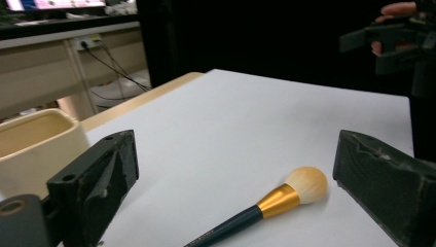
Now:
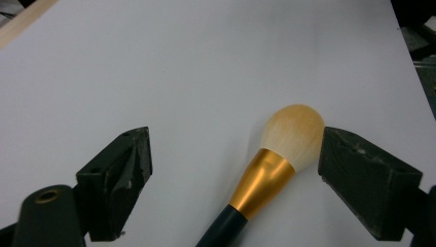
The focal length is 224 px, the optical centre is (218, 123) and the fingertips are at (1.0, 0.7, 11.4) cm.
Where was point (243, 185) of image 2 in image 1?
[266, 197]
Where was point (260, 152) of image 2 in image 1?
[281, 185]
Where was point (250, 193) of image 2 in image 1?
[269, 202]
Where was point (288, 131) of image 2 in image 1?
[300, 176]
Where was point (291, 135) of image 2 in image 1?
[301, 179]
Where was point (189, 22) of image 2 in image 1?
[259, 112]
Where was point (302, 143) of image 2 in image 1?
[308, 184]
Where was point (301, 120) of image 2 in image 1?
[310, 173]
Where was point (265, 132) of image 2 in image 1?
[286, 176]
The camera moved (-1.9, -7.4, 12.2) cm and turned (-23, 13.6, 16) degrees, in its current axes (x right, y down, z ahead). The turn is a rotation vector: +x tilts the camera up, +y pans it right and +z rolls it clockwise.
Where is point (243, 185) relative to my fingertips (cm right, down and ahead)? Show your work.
Match in image 1: (266, 197)
Lens distortion: small
Without the rotation = (266, 197) rotated by (23, -13.6, -16) degrees = (216, 97)
Disparity in y = 97 - 185 = -88 px
Pixels from centre = 97 - 123 = -26 px
Depth = (focal length * move down - pixels from centre * move ahead) / disparity = (224 * (-7.4) - (-26) * 12.2) / (-88) = (-1657.6 - (-317.2)) / (-88) = -1340.4 / (-88) = 15.2 cm
Right of the camera = (x - centre x) * depth / focal length = (243 - 218) * 15.2 / 224 = 1.7 cm
Down from the camera = (y - centre y) * depth / focal length = (185 - 123) * 15.2 / 224 = 4.2 cm
Offset = (right, down, depth) - fingertips = (1.7, 4.2, 15.2) - (1.0, 0.7, 11.4) = (0.7, 3.5, 3.8) cm
Between the fingers? no
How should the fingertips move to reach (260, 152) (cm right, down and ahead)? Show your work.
Match in image 1: (281, 185)
Lens distortion: small
Without the rotation = (281, 185) rotated by (23, -13.6, -16) degrees = (227, 82)
Disparity in y = 82 - 152 = -70 px
Pixels from centre = 82 - 123 = -41 px
Depth = (focal length * move down - pixels from centre * move ahead) / disparity = (224 * (-7.4) - (-41) * 12.2) / (-70) = (-1657.6 - (-500.2)) / (-70) = -1157.4 / (-70) = 16.5 cm
Right of the camera = (x - centre x) * depth / focal length = (260 - 218) * 16.5 / 224 = 3.1 cm
Down from the camera = (y - centre y) * depth / focal length = (152 - 123) * 16.5 / 224 = 2.1 cm
Offset = (right, down, depth) - fingertips = (3.1, 2.1, 16.5) - (1.0, 0.7, 11.4) = (2.1, 1.4, 5.1) cm
Between the fingers? no
